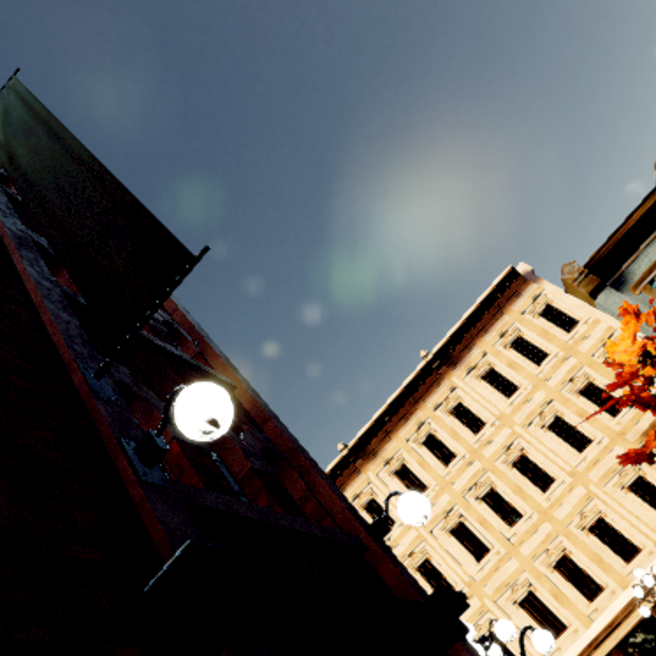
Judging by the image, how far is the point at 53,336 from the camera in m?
3.64

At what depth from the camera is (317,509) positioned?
5440mm

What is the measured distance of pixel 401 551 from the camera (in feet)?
67.6

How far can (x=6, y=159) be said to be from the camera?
5.61m

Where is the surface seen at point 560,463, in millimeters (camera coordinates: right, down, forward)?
(7682, 4529, 19360)

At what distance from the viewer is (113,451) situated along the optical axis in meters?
2.92

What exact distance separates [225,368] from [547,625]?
1603 centimetres

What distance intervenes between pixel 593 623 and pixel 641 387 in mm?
7097

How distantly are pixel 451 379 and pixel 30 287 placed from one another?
19.8 m

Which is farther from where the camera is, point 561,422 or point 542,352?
point 542,352

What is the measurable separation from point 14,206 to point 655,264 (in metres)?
20.3

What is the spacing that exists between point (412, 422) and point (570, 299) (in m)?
7.49

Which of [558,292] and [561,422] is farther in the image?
[558,292]

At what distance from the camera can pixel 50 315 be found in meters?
3.77

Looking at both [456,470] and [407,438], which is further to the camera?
[407,438]

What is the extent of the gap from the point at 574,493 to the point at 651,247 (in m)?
9.06

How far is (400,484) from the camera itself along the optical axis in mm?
21784

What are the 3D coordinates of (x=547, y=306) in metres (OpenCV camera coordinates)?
(8.26, -0.79, 22.03)

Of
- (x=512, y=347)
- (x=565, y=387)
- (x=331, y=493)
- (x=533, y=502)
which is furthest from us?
(x=512, y=347)

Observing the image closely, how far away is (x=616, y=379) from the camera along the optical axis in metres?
18.1

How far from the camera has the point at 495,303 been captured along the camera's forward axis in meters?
22.7

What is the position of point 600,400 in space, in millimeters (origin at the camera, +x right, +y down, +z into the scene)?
(9171, 2453, 19790)

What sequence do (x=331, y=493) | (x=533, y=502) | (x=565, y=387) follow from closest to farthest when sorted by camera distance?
1. (x=331, y=493)
2. (x=533, y=502)
3. (x=565, y=387)
